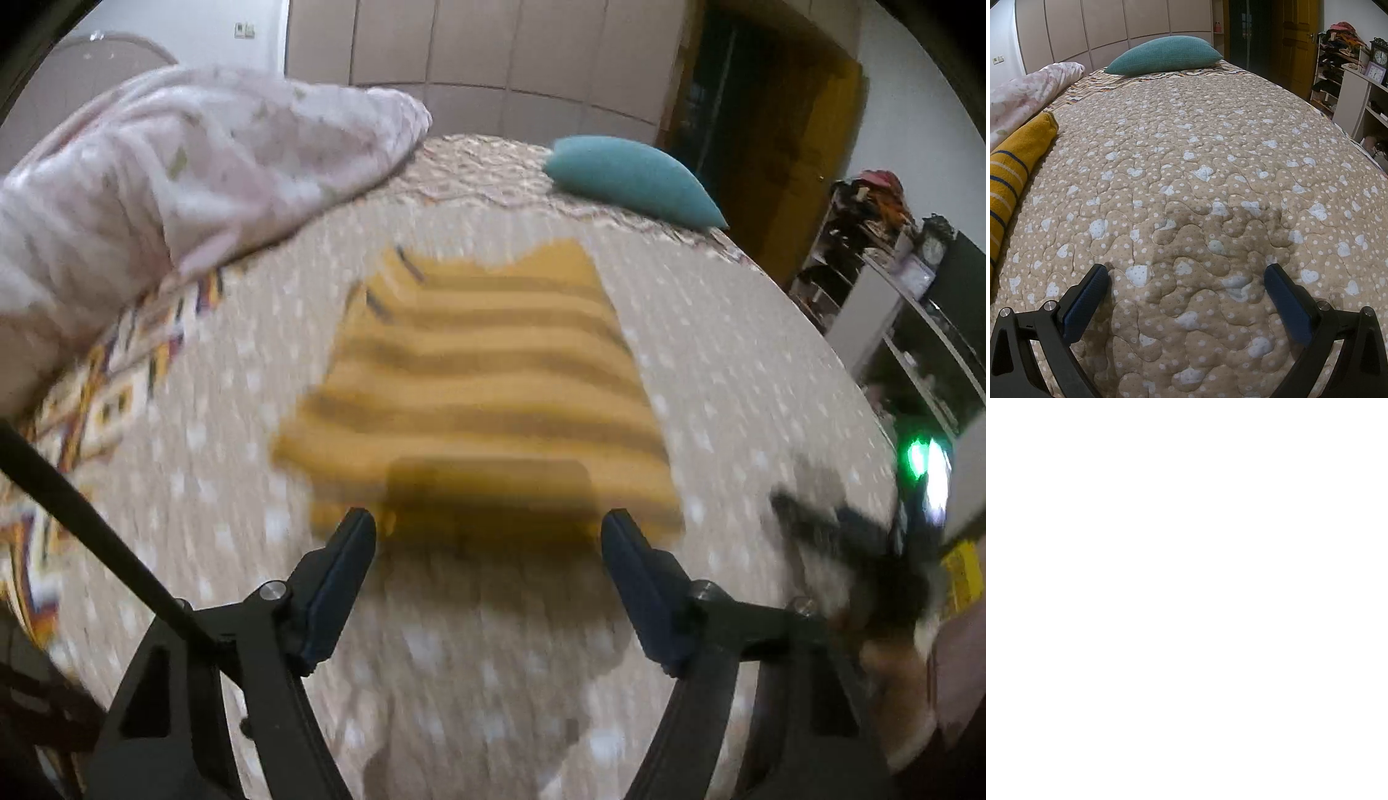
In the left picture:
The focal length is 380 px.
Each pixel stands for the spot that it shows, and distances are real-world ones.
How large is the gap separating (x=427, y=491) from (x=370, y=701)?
4.12 inches

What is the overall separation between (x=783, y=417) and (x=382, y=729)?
412mm

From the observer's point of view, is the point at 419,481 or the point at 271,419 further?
the point at 271,419

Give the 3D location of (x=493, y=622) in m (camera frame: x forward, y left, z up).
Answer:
(0.166, -0.002, -0.103)

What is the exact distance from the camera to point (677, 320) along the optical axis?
1.256ft

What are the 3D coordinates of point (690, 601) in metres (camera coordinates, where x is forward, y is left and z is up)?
(0.061, -0.040, -0.038)

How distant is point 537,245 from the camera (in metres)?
0.47

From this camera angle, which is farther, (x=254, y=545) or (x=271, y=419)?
(x=271, y=419)

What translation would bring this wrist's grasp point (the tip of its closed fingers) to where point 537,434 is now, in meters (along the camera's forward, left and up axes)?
(0.055, -0.024, 0.024)

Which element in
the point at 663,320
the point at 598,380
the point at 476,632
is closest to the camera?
the point at 476,632

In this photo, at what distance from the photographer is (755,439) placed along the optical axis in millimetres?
272

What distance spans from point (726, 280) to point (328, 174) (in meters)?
0.67

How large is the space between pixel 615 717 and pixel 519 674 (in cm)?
5.6

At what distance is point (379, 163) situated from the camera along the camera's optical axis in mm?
597

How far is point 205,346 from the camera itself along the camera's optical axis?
26.8 cm

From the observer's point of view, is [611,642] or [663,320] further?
[663,320]

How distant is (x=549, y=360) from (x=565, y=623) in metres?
0.14

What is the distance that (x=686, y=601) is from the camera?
6.2 centimetres

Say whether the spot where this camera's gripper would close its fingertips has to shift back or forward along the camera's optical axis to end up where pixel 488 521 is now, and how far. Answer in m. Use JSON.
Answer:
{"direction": "forward", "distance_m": 0.043}

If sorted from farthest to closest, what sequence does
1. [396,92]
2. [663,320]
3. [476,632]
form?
[396,92] → [663,320] → [476,632]

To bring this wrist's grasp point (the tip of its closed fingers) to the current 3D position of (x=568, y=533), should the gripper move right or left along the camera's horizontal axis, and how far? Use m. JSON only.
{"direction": "right", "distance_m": 0.040}

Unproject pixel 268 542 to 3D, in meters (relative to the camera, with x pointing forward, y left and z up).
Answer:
(0.173, 0.120, -0.071)

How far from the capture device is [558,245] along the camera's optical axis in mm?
342

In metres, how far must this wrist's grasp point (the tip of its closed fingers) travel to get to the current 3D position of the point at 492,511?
0.04

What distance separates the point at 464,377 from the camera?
20.5 centimetres

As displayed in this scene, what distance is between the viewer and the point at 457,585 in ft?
0.58

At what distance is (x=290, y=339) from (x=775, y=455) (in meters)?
0.43
